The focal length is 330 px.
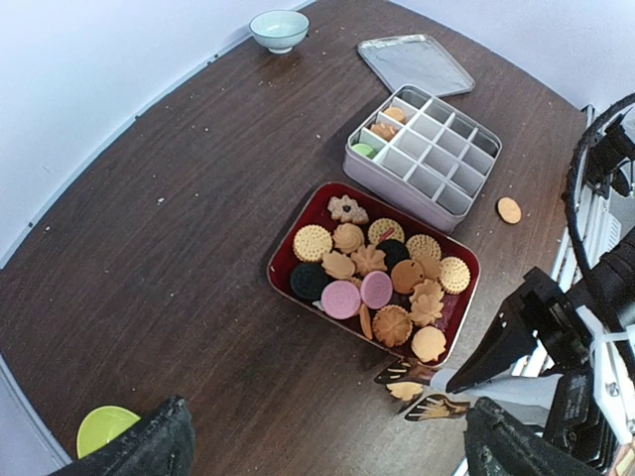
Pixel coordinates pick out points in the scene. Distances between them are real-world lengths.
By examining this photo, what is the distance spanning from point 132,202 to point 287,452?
1.298 feet

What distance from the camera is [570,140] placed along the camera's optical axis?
546mm

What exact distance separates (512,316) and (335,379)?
238mm

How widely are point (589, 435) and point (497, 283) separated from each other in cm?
35.6

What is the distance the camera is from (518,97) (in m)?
0.577

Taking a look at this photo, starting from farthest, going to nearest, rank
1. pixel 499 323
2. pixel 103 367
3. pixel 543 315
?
pixel 103 367 → pixel 499 323 → pixel 543 315

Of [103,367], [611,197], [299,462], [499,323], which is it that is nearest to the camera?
[499,323]

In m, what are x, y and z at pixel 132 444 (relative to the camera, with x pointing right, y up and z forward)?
(-0.047, -0.047, 0.062)

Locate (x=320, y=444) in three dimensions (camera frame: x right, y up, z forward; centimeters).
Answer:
(-0.6, -22.0, 33.2)

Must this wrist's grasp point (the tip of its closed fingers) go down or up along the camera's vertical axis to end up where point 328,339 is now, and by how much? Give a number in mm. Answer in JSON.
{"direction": "down", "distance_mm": 53}

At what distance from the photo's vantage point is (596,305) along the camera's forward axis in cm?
14.9

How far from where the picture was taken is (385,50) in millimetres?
590

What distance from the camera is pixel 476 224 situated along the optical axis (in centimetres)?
45.0

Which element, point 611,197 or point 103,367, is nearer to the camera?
point 103,367

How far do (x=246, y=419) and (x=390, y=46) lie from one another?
0.700 m

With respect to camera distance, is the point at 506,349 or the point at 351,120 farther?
the point at 351,120

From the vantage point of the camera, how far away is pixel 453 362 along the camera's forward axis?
14.72 inches

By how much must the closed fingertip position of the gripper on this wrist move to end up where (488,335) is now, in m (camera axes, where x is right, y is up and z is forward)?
(0.113, -0.009, 0.119)

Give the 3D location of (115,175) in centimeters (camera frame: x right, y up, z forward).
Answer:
(-33.3, 11.6, 44.8)

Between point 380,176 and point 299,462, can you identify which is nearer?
point 299,462

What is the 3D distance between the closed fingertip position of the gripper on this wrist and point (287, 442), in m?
0.293

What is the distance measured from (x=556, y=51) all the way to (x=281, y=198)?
0.724 m

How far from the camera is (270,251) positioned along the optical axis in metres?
0.416

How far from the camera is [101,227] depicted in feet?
1.359

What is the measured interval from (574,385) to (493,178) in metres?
0.443

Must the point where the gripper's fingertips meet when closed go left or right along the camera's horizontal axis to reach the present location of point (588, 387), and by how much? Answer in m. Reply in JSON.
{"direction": "right", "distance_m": 0.109}

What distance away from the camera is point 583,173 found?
1.644ft
